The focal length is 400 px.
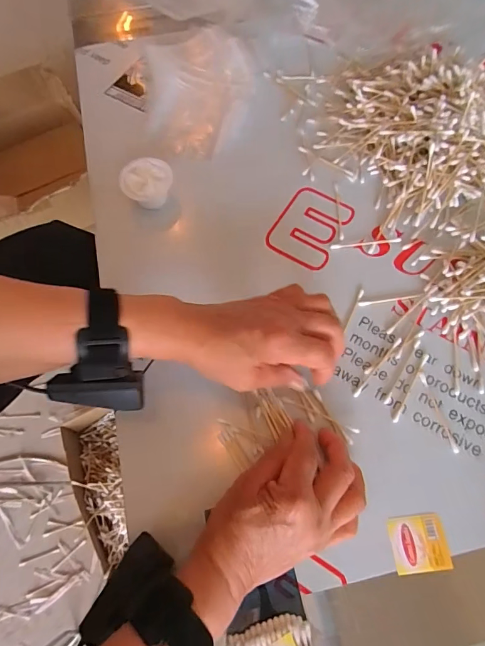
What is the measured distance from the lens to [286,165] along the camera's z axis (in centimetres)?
45.5

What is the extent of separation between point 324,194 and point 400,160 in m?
0.09

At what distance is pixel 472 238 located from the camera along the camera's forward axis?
40.3 cm

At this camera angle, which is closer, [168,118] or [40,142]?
[168,118]

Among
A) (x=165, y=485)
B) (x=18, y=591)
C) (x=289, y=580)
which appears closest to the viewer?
(x=289, y=580)

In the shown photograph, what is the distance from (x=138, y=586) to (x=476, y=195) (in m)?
0.47

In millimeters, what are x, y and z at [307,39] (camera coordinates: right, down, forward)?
(85, -370, 525)

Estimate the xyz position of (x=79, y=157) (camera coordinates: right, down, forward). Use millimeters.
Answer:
(-421, -427, 1039)

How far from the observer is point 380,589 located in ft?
1.02

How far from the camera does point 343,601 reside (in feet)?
1.01

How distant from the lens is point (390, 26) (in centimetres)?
51.8

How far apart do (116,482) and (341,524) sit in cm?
50.6

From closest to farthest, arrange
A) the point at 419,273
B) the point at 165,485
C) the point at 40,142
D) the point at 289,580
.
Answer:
the point at 289,580, the point at 165,485, the point at 419,273, the point at 40,142

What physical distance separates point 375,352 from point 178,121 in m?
0.35

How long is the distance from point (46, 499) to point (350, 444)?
2.118 ft

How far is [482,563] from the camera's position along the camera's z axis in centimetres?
31.7

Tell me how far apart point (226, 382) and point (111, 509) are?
19.80 inches

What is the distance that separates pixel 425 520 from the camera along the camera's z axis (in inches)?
12.79

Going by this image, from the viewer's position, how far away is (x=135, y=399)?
0.32 metres

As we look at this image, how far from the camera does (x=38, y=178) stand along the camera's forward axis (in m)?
1.02

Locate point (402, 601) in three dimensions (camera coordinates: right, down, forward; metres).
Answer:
(0.122, 0.212, 0.307)

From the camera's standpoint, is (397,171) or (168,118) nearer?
(397,171)

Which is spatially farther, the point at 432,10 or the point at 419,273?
the point at 432,10
